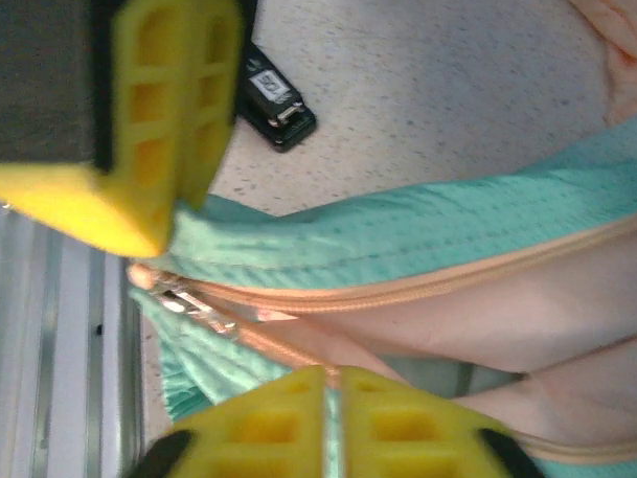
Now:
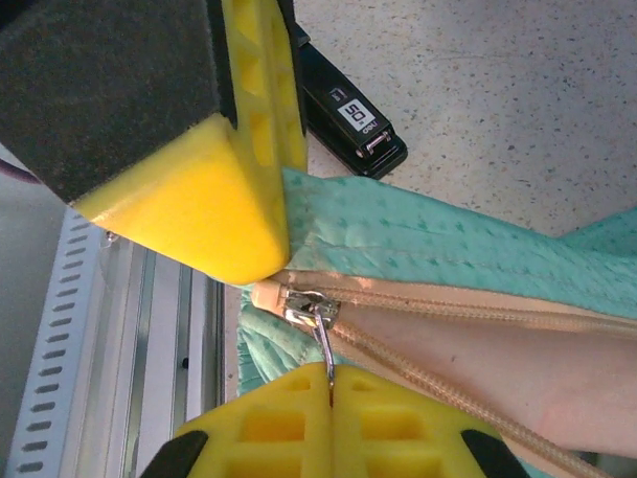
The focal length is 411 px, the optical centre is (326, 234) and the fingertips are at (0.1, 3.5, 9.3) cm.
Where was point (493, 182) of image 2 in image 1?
[393, 153]
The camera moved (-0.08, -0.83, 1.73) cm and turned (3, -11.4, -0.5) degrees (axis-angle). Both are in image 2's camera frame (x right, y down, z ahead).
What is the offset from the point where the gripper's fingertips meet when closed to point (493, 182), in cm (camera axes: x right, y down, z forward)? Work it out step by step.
Same point in image 1: (393, 153)
Lens distortion: small
Without the rotation = (393, 153) rotated by (-3, 11.4, 0.5) degrees = (481, 172)
Parallax in x = 481 - 493 = -12 px
Pixels from centre = 481 - 326 = 155 px
Depth = (focal length × move right - pixels from centre × move ahead) / parallax = (411 × (-0.08) - 155 × 1.73) / (-12) = (-32.88 - 268.15) / (-12) = -301.03 / (-12) = 25.1 cm
Right of the camera = (x - centre x) × depth / focal length = (493 - 326) × 25.1 / 411 = 10.2 cm
Down from the camera = (y - centre y) × depth / focal length = (182 - 234) × 25.1 / 411 = -3.2 cm
Offset = (right, down, depth) - fingertips = (10.2, -3.2, 25.1) - (0.1, 3.5, 9.3) = (10.1, -6.7, 15.8) cm
Between the fingers? no
